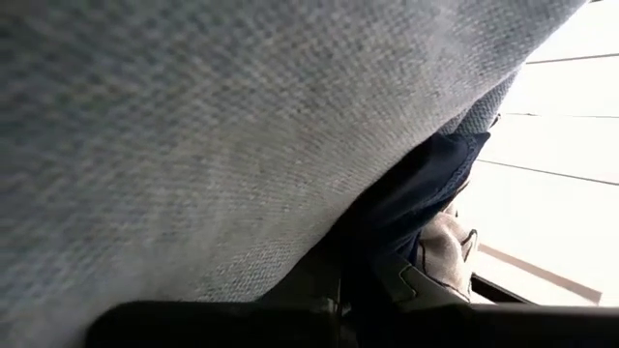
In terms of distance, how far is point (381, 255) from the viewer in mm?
77

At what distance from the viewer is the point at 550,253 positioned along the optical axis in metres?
2.104

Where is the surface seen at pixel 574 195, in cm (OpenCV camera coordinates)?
(166.0, 11.5, 195.6)

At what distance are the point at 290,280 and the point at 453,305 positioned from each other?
3.2 centimetres

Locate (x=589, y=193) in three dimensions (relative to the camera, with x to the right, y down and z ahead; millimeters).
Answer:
(1699, 100, 1897)

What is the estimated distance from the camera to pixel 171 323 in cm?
3.6

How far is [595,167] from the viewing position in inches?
73.19

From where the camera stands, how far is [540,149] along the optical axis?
6.828 ft

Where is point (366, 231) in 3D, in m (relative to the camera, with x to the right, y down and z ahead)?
(0.015, 0.015, 0.087)

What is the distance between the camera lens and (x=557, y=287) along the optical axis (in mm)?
2087

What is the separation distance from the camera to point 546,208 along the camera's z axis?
2.086 m

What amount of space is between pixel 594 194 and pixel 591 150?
0.891 ft

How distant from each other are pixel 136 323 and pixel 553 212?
260.3 cm

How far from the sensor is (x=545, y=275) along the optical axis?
2138 millimetres

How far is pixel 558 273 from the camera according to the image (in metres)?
2.081
